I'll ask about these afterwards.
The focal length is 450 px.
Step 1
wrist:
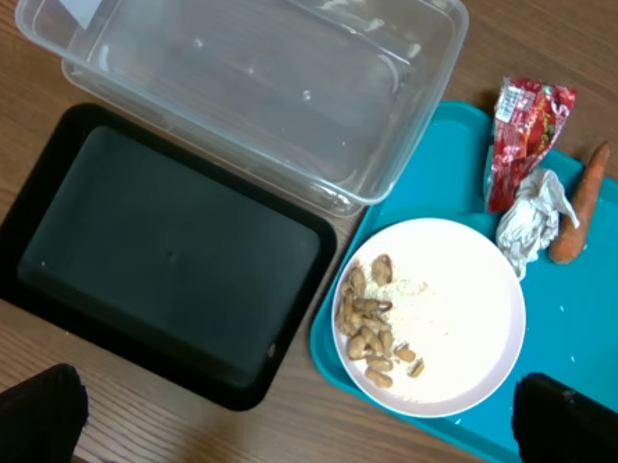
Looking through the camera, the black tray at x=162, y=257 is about 42.6 cm away.
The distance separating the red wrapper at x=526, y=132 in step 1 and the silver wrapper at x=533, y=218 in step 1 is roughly 8.2 cm.
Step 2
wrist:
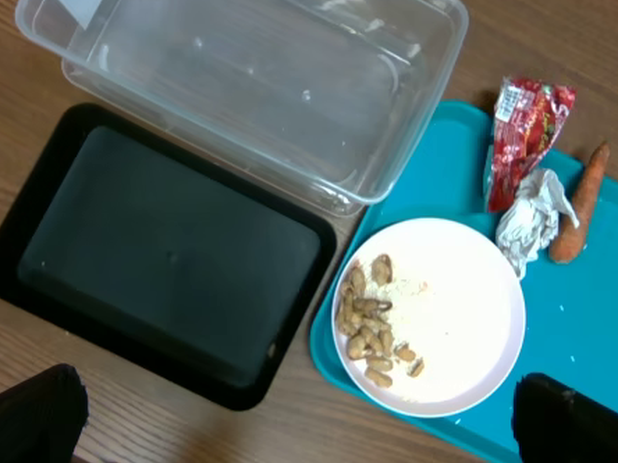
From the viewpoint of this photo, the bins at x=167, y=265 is 42.6 cm away.
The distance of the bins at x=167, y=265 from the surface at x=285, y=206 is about 12.5 cm.
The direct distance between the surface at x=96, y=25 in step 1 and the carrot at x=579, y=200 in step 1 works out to 49.0 cm.
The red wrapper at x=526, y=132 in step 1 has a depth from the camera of 43.0 cm.
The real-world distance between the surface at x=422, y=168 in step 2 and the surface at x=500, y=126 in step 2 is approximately 8.2 cm.
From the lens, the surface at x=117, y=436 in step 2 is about 41.5 cm away.
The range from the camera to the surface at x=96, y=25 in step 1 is 41.5 cm.
